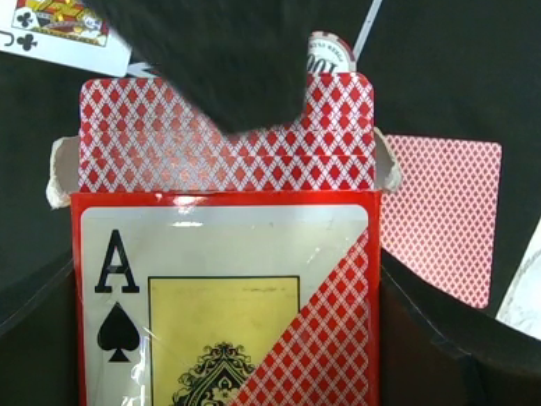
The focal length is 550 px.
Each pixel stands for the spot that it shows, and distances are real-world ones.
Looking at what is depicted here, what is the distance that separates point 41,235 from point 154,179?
0.741 ft

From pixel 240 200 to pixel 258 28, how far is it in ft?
0.167

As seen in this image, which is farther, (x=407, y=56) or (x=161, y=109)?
(x=407, y=56)

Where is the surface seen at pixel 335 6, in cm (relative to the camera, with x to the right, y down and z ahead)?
(3.5, -10.6, 29.2)

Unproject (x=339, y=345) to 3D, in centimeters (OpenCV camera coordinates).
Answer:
(1.4, 2.9, 11.2)

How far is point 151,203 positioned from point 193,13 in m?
0.057

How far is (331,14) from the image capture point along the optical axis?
293mm

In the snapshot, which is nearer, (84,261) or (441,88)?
(84,261)

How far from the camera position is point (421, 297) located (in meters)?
0.101

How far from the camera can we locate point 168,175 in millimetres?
114

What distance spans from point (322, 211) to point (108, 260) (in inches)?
1.78

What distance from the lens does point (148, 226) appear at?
11.2cm

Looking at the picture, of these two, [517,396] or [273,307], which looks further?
[273,307]

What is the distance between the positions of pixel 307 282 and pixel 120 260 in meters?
0.039

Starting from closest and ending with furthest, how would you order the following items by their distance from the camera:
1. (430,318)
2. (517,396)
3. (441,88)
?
(517,396) < (430,318) < (441,88)

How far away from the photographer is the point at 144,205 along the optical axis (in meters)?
0.112

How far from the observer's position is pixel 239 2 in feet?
0.207

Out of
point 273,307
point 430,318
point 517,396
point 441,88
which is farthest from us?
point 441,88

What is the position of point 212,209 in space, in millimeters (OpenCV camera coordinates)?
(-12, 1, 111)

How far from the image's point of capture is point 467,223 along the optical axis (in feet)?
0.961

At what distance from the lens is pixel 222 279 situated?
0.367ft

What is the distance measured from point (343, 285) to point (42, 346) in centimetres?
5.8

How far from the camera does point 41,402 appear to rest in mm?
96
